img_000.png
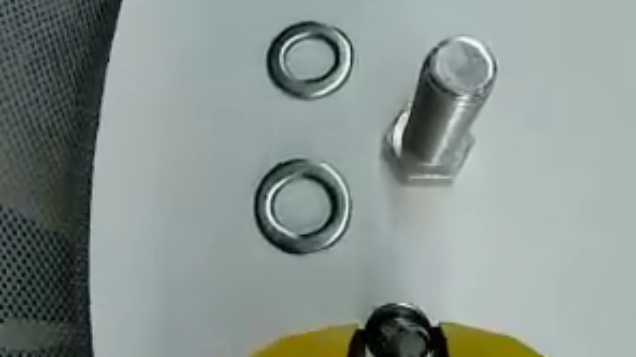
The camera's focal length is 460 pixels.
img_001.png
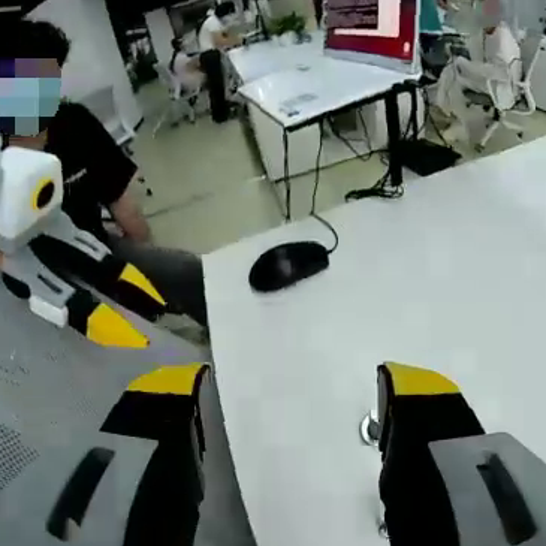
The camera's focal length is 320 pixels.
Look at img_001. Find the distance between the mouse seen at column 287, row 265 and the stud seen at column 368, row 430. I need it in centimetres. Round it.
23

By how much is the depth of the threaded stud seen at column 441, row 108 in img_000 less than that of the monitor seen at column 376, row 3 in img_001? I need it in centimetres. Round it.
36

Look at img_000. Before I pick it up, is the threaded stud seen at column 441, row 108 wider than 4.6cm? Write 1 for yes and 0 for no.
0

